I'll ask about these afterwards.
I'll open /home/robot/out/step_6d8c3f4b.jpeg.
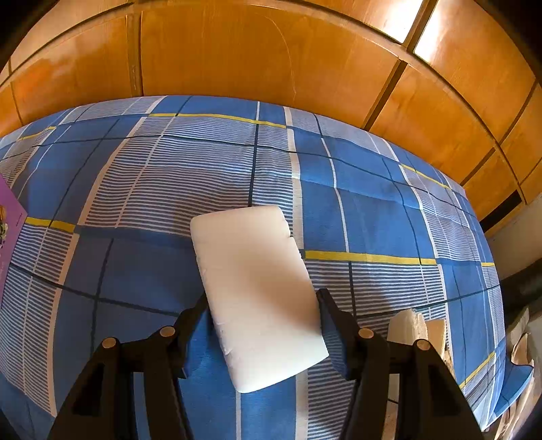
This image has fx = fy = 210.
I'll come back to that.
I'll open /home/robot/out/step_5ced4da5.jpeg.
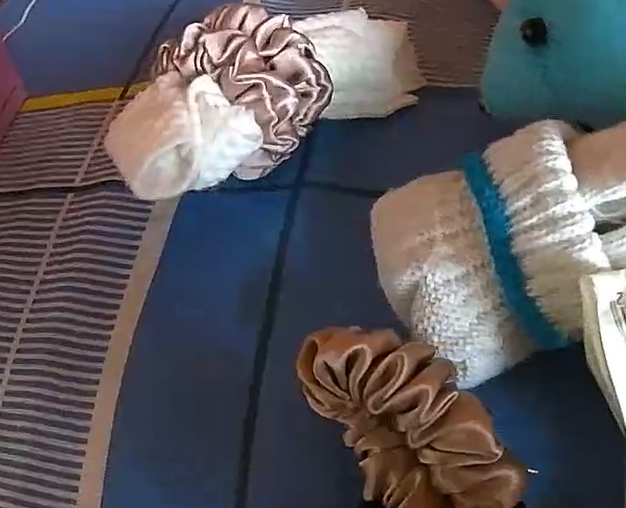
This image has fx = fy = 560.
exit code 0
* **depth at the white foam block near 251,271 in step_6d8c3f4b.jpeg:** 0.108 m.
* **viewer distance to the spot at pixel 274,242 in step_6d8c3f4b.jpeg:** 0.118 m.
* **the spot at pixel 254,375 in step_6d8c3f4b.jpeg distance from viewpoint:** 0.083 m.
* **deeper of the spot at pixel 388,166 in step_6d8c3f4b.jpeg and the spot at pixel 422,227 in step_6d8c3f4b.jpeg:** The spot at pixel 388,166 in step_6d8c3f4b.jpeg.
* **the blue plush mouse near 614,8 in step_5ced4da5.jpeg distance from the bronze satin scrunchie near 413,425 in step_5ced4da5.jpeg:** 0.210 m.
